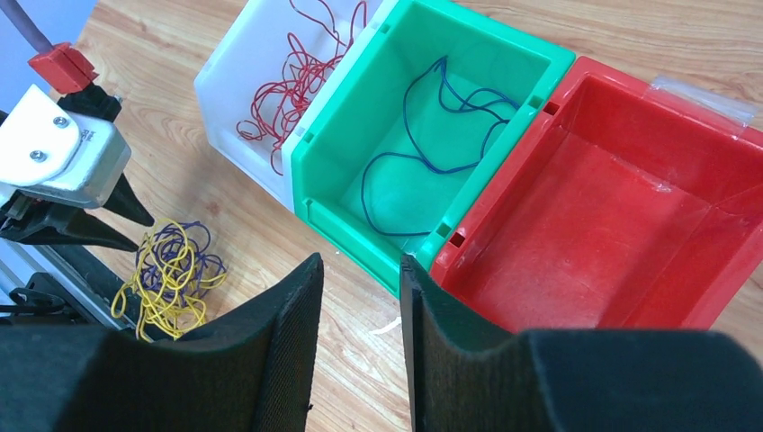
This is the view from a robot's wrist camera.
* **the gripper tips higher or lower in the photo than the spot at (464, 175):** lower
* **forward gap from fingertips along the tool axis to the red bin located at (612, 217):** 3.4 inches
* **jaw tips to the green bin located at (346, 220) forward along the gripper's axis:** 3.9 inches
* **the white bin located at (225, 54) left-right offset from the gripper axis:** left 4.6 inches
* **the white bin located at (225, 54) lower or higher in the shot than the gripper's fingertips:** higher
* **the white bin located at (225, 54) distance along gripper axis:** 8.4 inches
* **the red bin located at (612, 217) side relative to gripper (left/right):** right
